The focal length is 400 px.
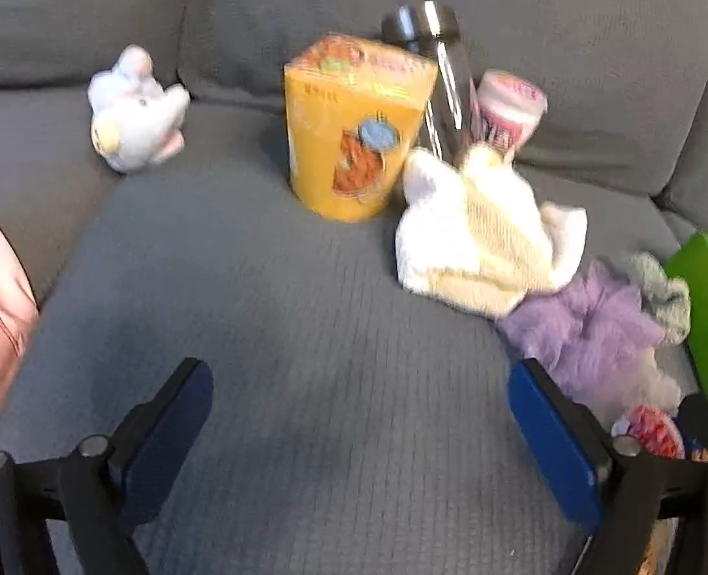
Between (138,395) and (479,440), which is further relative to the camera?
(479,440)

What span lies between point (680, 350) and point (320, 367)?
1.054 ft

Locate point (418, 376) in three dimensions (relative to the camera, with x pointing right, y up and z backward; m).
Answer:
(0.034, -0.047, -0.206)

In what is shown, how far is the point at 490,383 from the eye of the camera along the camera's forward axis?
0.212 m

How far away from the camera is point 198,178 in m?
0.267

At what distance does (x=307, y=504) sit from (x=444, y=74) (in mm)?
295

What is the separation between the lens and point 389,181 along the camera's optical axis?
0.820 ft

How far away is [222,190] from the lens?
26.5 centimetres

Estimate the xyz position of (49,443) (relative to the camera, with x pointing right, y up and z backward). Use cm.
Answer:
(-14.1, -7.6, -13.5)

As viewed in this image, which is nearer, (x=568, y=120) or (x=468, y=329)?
(x=468, y=329)

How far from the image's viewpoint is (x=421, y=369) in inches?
8.23

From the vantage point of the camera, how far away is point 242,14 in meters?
0.292

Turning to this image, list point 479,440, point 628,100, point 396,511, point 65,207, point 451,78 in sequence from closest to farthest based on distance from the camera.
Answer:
1. point 396,511
2. point 479,440
3. point 65,207
4. point 451,78
5. point 628,100

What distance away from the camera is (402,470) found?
0.172 metres

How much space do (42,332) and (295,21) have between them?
1.027 feet

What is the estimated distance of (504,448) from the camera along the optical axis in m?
0.189

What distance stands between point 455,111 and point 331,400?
0.231 metres

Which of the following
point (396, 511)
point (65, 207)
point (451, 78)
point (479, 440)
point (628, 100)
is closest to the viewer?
point (396, 511)

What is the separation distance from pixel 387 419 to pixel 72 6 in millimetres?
426

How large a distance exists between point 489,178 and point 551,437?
0.181m

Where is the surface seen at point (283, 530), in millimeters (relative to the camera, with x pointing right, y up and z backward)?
(-30, -103, -144)

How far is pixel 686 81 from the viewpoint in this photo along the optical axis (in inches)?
12.02

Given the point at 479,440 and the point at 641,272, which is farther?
the point at 641,272
